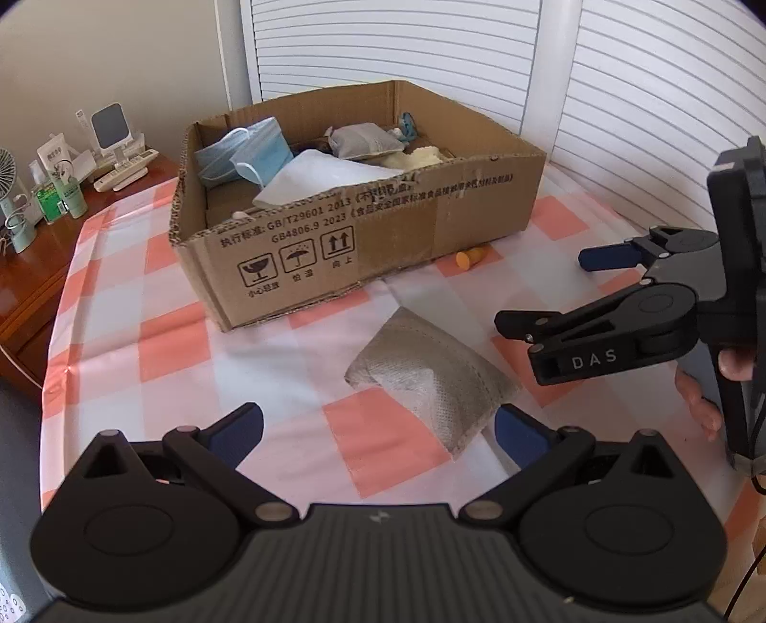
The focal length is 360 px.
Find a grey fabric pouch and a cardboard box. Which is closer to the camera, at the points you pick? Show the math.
Grey fabric pouch: pixel (453, 390), depth: about 16.3 cm
Cardboard box: pixel (301, 254), depth: about 19.5 cm
Depths: 16.3 < 19.5
Closer: grey fabric pouch
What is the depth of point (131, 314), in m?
0.227
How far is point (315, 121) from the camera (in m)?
0.361
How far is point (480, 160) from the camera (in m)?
0.198
